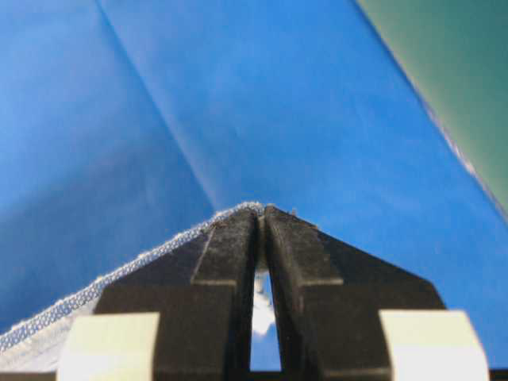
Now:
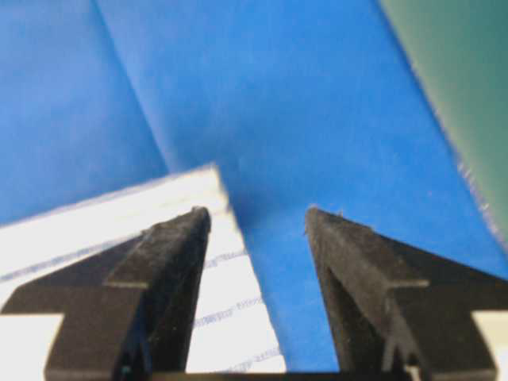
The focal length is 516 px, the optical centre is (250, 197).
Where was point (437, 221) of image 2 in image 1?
[399, 143]
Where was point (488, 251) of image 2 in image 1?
[447, 164]
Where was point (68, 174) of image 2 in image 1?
[73, 138]
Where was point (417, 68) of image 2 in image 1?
[370, 14]
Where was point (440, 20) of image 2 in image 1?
out of view
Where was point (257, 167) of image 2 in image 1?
[235, 115]
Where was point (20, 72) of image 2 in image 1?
[22, 57]
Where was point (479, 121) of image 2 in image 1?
[430, 54]
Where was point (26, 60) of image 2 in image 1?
[26, 46]
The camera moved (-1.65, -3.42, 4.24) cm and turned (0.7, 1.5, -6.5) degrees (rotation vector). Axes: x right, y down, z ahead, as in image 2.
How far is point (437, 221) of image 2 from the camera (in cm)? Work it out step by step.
Same point in image 1: (399, 143)
Lens distortion: small
Corrected for the turn = (399, 143) rotated by (-0.7, -1.5, 6.5) degrees = (389, 166)
Shift in y = 166 - 221 = -55 px
Pixels from centre = 166 - 197 = -31 px
Depth = (focal length * move down - pixels from centre * move ahead) / shift = (516 * (-3.42) - (-31) * 4.24) / (-55) = (-1764.72 - (-131.44)) / (-55) = -1633.28 / (-55) = 29.7 cm
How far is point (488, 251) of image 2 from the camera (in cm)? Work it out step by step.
Same point in image 1: (447, 164)
Lens distortion: small
Corrected for the turn = (447, 164) rotated by (-0.7, -1.5, 6.5) degrees = (434, 192)
Shift in y = 192 - 251 = -59 px
Pixels from centre = 192 - 197 = -5 px
Depth = (focal length * move down - pixels from centre * move ahead) / shift = (516 * (-3.42) - (-5) * 4.24) / (-59) = (-1764.72 - (-21.2)) / (-59) = -1743.52 / (-59) = 29.6 cm
